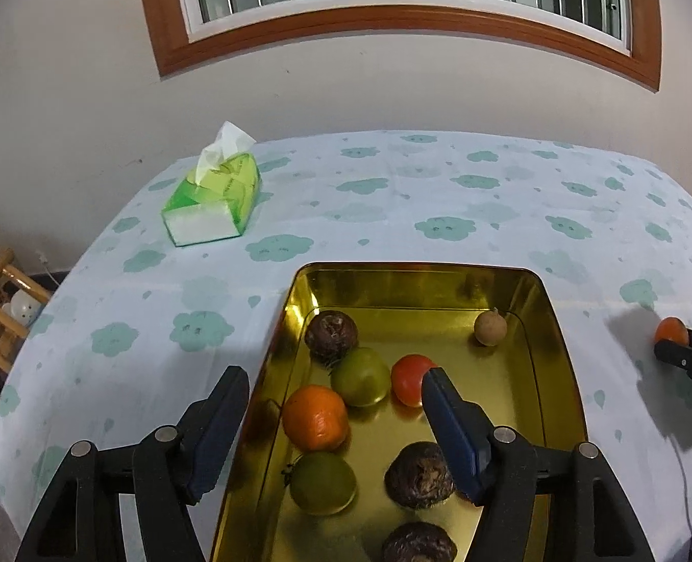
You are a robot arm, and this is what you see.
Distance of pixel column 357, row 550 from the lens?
4.9 in
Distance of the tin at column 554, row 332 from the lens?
6.4 in
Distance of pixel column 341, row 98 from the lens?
27.4 in
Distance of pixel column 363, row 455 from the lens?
6.6 in
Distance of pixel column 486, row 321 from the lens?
8.0 in
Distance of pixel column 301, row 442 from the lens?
6.0 in
